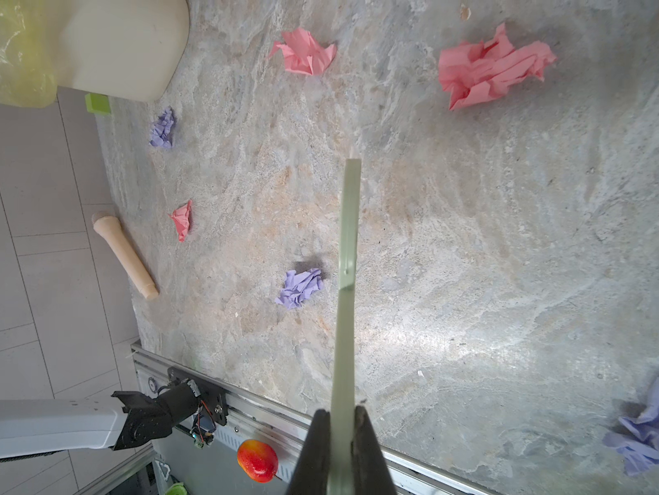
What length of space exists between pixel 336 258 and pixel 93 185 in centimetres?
72.9

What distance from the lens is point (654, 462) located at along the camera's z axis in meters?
0.176

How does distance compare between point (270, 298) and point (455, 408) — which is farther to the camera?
point (270, 298)

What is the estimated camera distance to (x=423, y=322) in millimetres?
278

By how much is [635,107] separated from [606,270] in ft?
0.332

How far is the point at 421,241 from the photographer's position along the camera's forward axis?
27.0cm

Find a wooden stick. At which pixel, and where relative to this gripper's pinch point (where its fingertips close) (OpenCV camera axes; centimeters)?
(123, 253), offset (-45.6, -4.4, 53.3)

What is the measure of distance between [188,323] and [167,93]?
0.387 m

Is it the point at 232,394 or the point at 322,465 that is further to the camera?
the point at 232,394

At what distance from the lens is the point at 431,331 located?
10.78 inches

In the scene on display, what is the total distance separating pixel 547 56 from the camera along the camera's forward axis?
7.52 inches

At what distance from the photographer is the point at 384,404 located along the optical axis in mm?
316

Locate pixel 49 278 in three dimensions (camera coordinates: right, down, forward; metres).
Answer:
(-0.637, 0.066, 0.637)

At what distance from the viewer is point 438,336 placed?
271 mm

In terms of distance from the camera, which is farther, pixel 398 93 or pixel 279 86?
pixel 279 86

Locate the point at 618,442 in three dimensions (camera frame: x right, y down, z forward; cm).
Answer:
(20.9, 13.1, 18.7)

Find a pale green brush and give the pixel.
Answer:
(348, 257)

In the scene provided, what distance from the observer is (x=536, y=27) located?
20.8cm

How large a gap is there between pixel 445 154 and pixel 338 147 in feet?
0.373
